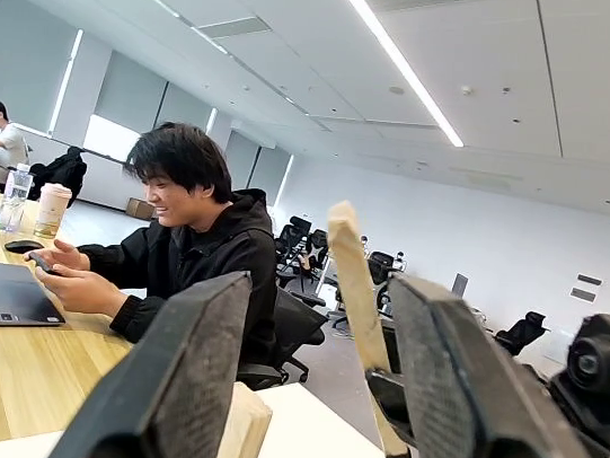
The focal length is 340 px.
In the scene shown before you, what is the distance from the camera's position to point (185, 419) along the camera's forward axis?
59 millimetres

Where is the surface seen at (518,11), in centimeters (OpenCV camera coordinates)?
(120.8, -122.9, 199.1)

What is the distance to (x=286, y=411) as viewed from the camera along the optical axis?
630mm

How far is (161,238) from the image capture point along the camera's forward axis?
0.912 meters

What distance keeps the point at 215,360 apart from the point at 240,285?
0.071ft

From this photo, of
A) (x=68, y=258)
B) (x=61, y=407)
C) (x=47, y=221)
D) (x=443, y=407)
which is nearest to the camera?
(x=443, y=407)

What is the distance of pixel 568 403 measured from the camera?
0.145 meters

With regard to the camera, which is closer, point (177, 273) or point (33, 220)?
point (177, 273)

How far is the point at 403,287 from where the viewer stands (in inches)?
3.39

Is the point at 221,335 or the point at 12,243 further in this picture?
the point at 12,243

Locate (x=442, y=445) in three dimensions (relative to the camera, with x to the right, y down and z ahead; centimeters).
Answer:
(2.5, 4.0, 6.0)

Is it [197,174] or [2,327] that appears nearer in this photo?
[2,327]

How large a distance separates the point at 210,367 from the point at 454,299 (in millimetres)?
54

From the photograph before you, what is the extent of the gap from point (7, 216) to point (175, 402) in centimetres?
132.7

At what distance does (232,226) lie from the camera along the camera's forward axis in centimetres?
85.2

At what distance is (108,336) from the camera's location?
0.675m

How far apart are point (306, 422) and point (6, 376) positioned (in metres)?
0.474

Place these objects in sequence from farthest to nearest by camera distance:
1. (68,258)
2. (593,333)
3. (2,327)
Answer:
(68,258)
(2,327)
(593,333)

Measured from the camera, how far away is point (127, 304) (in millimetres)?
702

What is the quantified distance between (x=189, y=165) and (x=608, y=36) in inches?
94.39

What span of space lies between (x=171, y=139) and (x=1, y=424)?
0.593 meters

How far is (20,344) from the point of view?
0.558 metres

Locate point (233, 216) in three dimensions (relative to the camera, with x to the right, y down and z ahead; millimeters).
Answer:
(-179, -32, 868)
